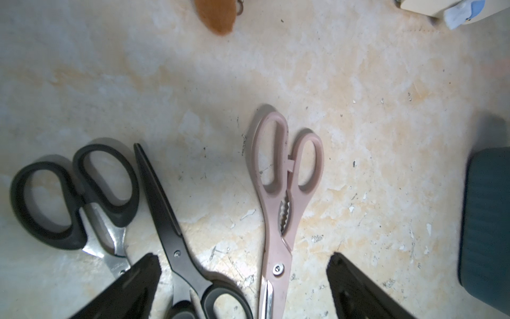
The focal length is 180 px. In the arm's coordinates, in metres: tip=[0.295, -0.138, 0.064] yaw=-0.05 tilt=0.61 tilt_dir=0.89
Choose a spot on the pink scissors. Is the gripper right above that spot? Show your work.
Pink scissors: pixel (279, 193)
Where the gripper would land: (224, 228)
Gap right in the picture ≈ 0.045 m
Gap up in the picture ≈ 0.024 m
Picture right, in the arm's axes = (cos(yaw), sin(yaw)) = (cos(-0.05), sin(-0.05)) = (0.999, -0.050)
Picture up, in the arm's axes = (-sin(yaw), cos(yaw)) = (0.050, 0.999)
Move = gap right × picture right + gap up × picture up = 0.045 × (0.999, -0.050) + 0.024 × (0.050, 0.999) = (0.046, 0.022) m
Goal = tip + move = (0.295, -0.138) + (0.046, 0.022) = (0.341, -0.116) m
Length of the move = √(0.046² + 0.022²) = 0.051 m
Lined up (within 0.02 m)? 0.051 ≥ 0.02, so no
